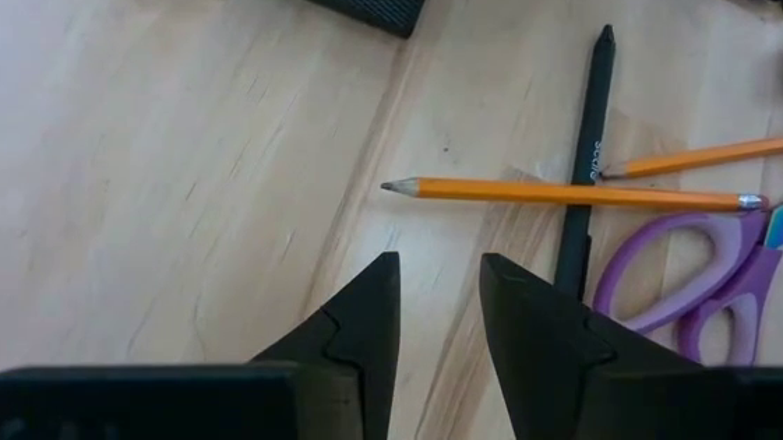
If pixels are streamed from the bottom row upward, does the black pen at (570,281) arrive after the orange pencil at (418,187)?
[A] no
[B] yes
A
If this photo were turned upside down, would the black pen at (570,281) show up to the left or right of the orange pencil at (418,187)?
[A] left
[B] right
A
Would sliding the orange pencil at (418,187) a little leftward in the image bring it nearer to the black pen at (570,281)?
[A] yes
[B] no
B
